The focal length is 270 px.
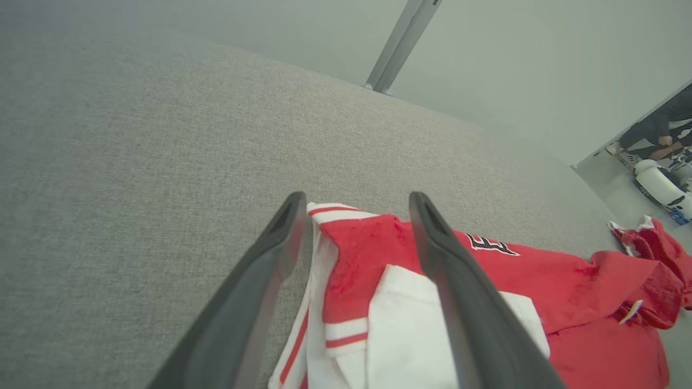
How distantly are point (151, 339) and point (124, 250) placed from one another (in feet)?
0.163

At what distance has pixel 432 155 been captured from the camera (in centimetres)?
33.0

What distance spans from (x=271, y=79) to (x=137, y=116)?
0.480 feet

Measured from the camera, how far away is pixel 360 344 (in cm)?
14.4

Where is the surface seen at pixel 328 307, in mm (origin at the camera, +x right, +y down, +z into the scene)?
(-10, 67, 146)

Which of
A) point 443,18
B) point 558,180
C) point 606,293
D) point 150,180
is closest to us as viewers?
point 150,180

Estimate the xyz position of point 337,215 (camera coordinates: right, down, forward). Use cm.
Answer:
(-0.6, 1.8, 16.5)

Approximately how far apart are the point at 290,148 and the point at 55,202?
154mm

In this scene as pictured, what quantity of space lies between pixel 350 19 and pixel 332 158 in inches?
18.89

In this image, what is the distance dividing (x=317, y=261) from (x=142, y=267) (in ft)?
0.321

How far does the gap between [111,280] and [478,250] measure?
10.34 inches

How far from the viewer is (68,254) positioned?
129 millimetres

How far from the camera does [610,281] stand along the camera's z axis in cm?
26.3

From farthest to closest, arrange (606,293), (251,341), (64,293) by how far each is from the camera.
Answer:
(606,293) > (64,293) > (251,341)

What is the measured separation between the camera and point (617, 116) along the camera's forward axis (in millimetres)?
961

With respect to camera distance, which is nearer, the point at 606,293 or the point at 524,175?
the point at 606,293

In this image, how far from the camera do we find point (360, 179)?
0.810 feet

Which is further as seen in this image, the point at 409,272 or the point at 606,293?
the point at 606,293

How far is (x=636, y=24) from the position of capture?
67.8 cm

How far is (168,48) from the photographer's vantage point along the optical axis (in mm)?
265

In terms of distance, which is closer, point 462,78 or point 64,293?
point 64,293

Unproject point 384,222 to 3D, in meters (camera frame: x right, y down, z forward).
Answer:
(0.025, 0.024, 0.177)

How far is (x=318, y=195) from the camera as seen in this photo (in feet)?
0.705
